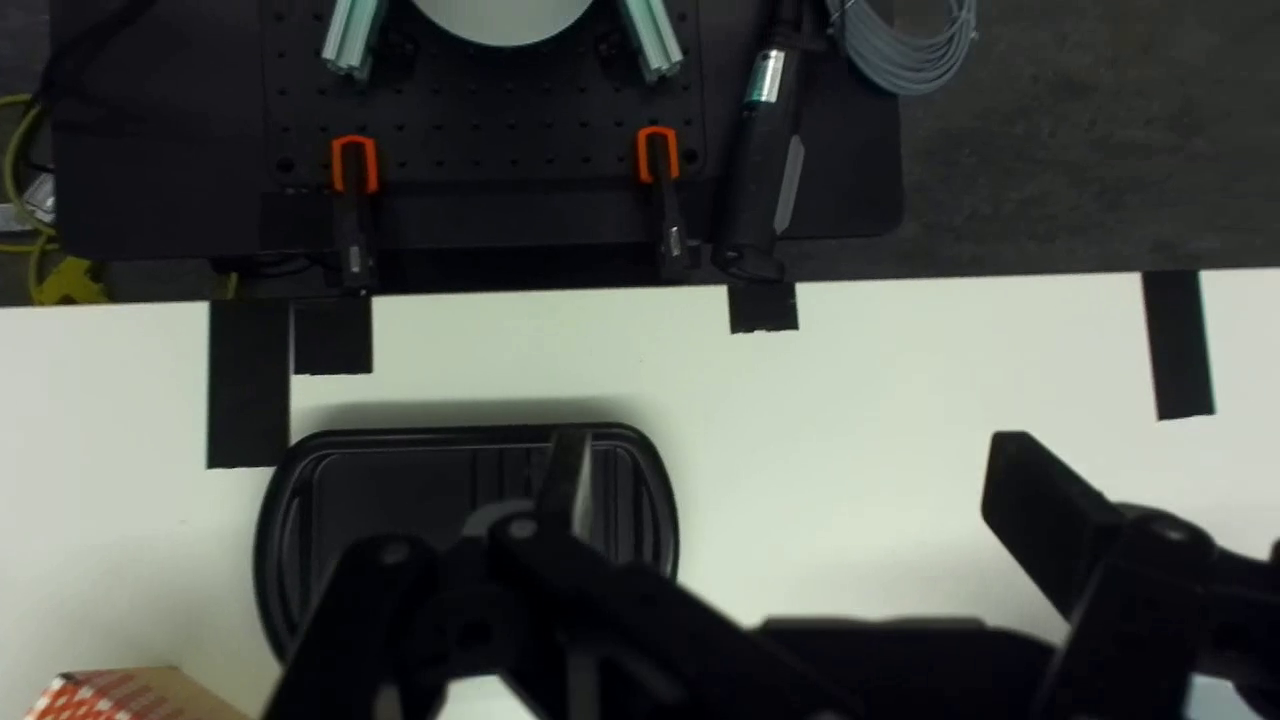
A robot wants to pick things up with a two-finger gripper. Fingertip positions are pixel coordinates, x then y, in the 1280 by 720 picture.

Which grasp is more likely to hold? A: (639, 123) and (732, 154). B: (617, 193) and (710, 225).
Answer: B

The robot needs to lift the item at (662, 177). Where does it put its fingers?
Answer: [[637, 206], [688, 203]]

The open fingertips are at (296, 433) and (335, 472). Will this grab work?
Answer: Yes

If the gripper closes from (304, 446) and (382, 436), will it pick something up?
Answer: No

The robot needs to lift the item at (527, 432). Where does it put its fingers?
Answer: [[319, 412], [367, 470]]

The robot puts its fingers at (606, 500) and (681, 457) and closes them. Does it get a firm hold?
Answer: Yes

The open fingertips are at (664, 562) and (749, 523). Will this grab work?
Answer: No

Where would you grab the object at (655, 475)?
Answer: [[613, 496], [679, 474]]

